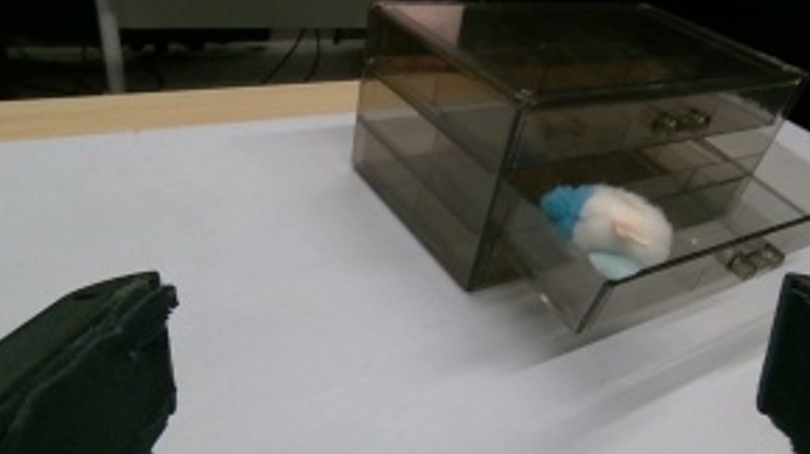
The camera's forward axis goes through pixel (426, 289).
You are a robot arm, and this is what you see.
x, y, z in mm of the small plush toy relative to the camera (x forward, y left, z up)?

(247, -75, 26)

